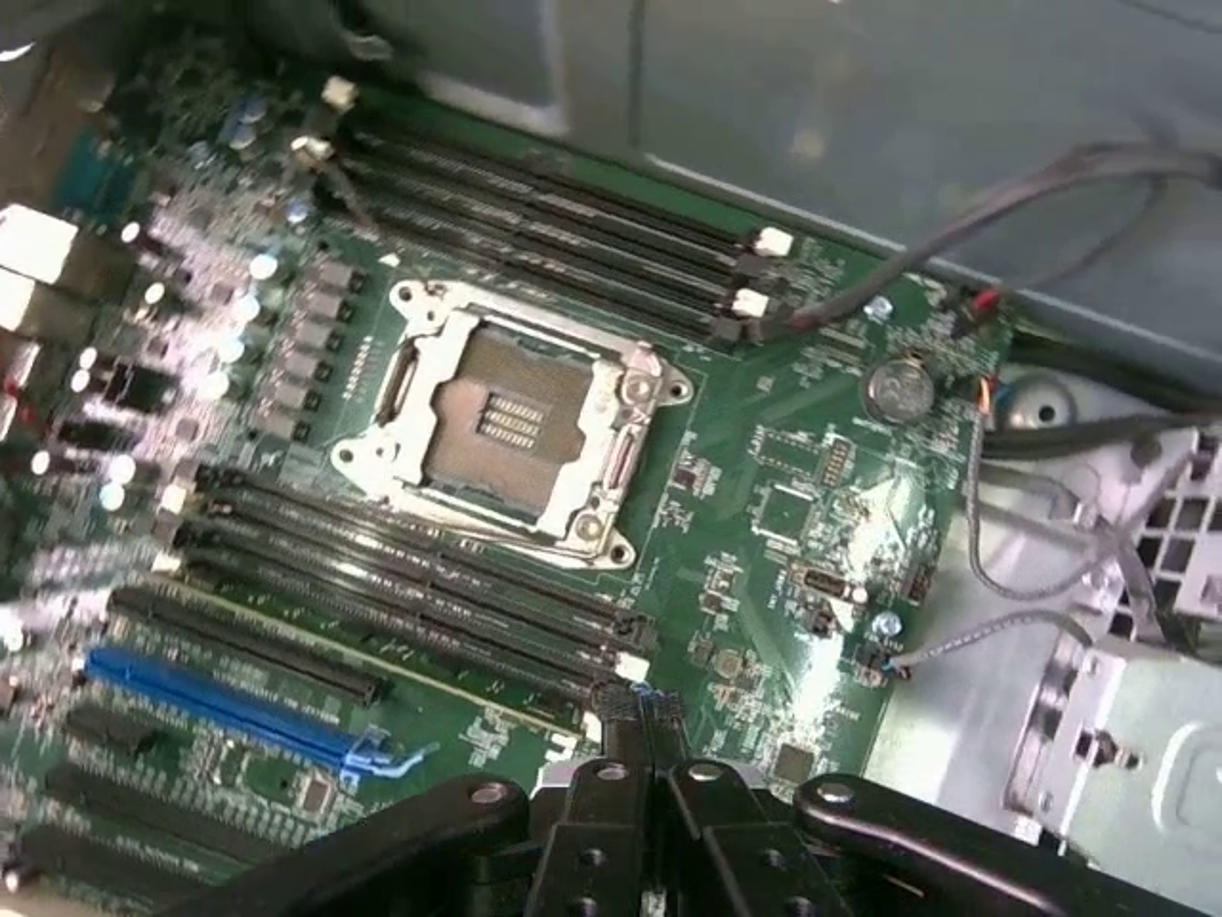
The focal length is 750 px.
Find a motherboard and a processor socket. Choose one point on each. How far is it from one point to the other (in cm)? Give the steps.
Motherboard: at (422, 428), depth ≈ 23.9 cm
Processor socket: at (516, 409), depth ≈ 24.2 cm
Offset in the image plane ≈ 3.0 cm
Depth offset = 24.2 - 23.9 = 0.3 cm
Distance = √(offset in the image plane² + depth offset²) = √(3.0² + 0.3²) = 3.0 cm
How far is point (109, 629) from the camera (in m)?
0.245
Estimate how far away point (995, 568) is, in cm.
25.4
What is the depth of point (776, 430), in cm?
24.2
